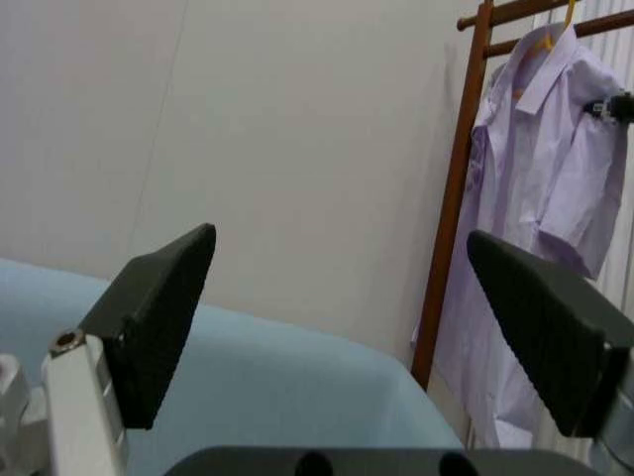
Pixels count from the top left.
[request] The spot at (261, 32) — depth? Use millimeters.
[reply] The spot at (261, 32) sits about 610 millimeters away.
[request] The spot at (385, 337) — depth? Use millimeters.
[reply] The spot at (385, 337) sits about 850 millimeters away.
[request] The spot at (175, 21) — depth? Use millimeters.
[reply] The spot at (175, 21) sits about 530 millimeters away.
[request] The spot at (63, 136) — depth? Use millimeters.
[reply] The spot at (63, 136) sits about 456 millimeters away.
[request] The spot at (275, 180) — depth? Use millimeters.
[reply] The spot at (275, 180) sits about 646 millimeters away.
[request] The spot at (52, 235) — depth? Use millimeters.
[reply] The spot at (52, 235) sits about 455 millimeters away.
